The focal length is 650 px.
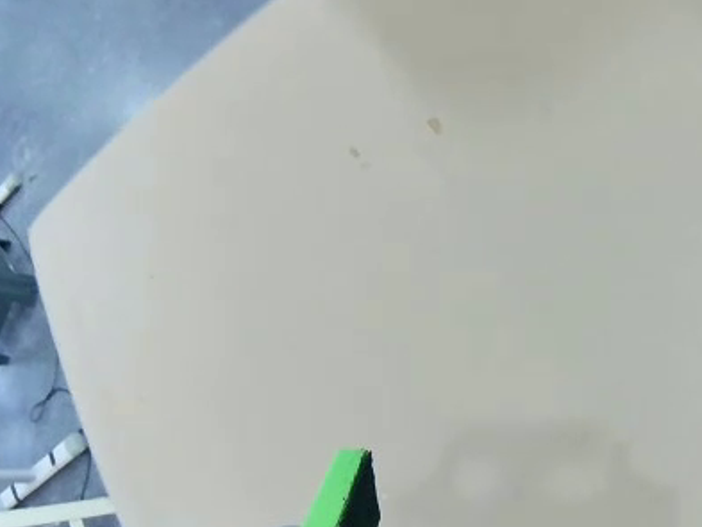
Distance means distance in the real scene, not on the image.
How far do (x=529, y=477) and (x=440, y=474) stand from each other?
54 mm

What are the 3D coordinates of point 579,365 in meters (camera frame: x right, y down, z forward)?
(0.128, 0.058, 0.345)

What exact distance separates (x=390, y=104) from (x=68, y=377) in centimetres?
35.5

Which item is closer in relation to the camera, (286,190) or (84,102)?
(286,190)

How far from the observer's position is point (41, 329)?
1.83 m

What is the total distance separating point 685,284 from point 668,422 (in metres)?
0.08

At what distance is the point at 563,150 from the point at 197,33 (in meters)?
1.63

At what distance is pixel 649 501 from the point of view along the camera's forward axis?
1.029 feet

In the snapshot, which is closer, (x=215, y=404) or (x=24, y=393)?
(x=215, y=404)

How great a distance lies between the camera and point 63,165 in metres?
1.93

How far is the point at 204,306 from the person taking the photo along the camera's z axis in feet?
1.53

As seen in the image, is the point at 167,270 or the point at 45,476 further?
the point at 45,476

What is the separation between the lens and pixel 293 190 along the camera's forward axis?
0.45 m

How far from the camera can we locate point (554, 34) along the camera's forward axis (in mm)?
386

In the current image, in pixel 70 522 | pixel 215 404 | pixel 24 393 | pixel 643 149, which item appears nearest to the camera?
pixel 643 149

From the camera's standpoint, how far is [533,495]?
34.3cm

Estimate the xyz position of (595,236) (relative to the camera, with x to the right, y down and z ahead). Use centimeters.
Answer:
(14.1, -1.5, 35.4)

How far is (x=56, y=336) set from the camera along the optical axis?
0.54 metres

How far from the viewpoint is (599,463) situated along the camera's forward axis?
0.33 m

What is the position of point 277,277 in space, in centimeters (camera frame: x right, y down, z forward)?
(-5.1, 1.0, 44.4)

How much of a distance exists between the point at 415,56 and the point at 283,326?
20.5 cm

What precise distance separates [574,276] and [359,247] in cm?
13.9

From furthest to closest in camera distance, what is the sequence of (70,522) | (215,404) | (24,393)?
1. (24,393)
2. (70,522)
3. (215,404)
